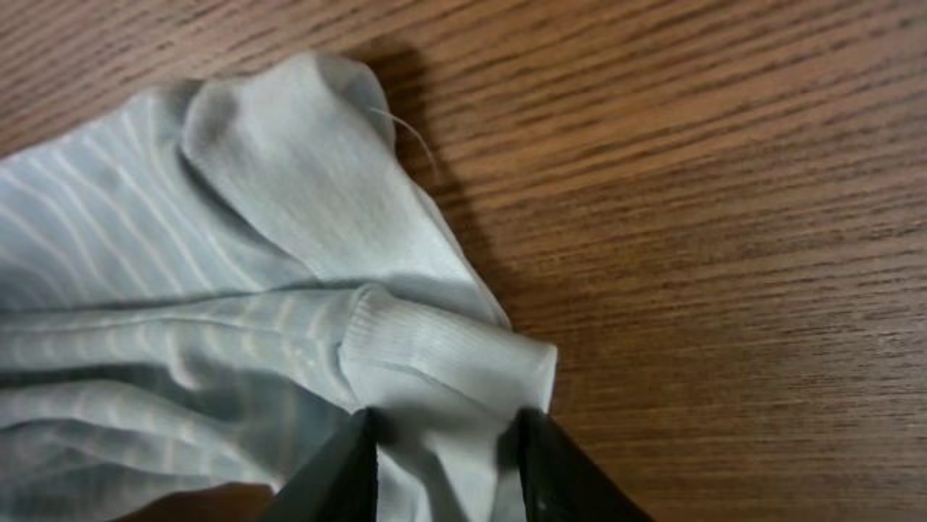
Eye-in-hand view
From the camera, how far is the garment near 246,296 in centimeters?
10.6
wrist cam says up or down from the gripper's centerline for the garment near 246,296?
up
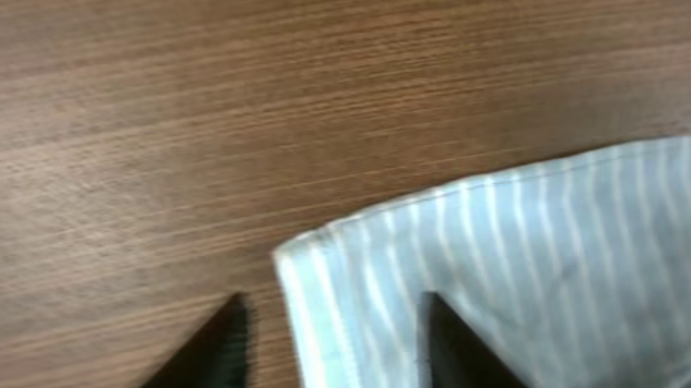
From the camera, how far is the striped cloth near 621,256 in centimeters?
18.8
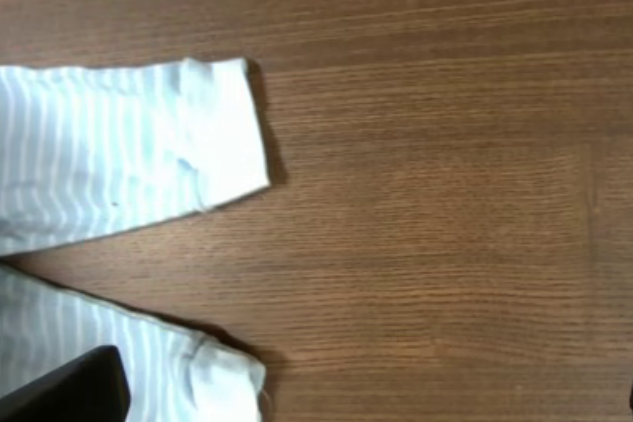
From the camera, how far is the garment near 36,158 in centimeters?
28.2
